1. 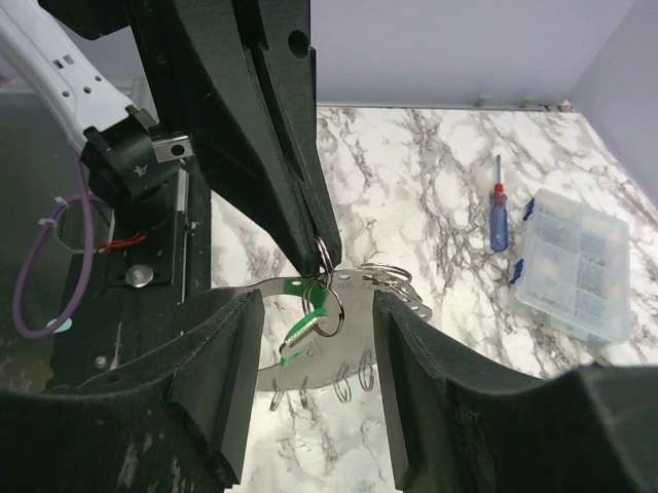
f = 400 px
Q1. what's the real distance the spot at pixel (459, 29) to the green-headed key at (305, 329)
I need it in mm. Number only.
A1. 691

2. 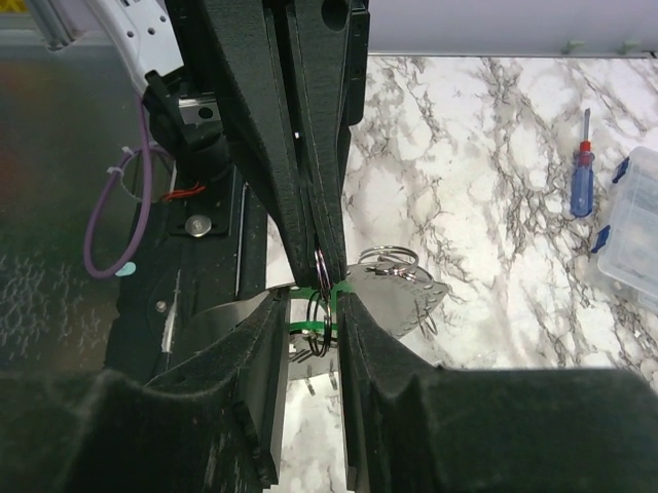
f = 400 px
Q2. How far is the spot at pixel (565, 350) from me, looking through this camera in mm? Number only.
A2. 416

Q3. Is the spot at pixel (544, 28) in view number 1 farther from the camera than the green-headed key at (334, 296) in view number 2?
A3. Yes

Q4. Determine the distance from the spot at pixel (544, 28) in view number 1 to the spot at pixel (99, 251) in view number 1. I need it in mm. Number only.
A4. 789

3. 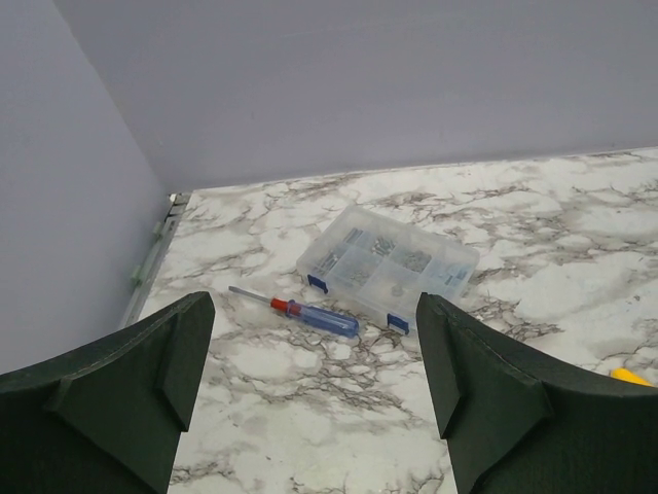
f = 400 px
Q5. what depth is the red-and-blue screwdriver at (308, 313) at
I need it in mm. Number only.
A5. 509

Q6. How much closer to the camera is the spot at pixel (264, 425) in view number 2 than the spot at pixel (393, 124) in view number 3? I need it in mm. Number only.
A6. 562

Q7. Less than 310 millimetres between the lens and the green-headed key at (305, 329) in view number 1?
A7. Yes

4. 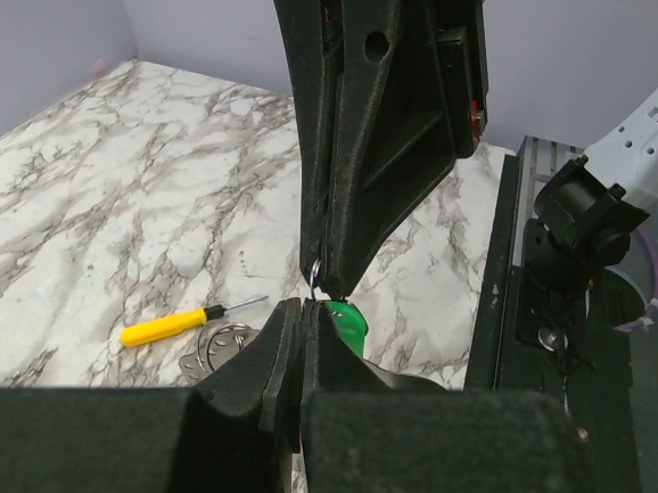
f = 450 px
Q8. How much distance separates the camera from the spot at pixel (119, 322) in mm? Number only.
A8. 446

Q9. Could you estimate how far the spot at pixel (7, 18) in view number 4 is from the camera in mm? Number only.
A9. 627

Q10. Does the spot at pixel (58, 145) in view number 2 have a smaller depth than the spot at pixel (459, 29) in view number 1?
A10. Yes

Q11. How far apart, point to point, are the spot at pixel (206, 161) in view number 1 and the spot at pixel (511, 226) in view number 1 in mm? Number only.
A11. 521

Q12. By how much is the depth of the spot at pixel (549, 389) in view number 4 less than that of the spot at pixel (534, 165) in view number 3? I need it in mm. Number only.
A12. 237

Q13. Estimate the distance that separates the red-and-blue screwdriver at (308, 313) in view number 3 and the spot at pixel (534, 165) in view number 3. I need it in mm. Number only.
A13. 452

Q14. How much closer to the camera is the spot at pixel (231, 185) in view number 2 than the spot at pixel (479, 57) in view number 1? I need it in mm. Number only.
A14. 230

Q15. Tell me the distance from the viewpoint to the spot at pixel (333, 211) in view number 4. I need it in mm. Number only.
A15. 151

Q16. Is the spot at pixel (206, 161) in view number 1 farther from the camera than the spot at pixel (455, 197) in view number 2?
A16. No

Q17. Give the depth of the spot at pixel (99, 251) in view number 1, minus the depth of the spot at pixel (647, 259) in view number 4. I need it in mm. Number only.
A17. -84

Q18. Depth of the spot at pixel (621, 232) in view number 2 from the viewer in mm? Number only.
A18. 441

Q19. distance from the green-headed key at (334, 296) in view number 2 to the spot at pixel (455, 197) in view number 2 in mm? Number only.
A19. 407

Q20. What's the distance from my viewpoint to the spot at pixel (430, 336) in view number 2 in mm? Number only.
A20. 419

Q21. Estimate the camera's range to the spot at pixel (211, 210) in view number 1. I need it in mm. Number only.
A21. 534

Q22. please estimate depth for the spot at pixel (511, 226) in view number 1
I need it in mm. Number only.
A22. 592

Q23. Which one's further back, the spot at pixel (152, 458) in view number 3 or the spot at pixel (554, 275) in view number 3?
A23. spot at pixel (554, 275) in view number 3

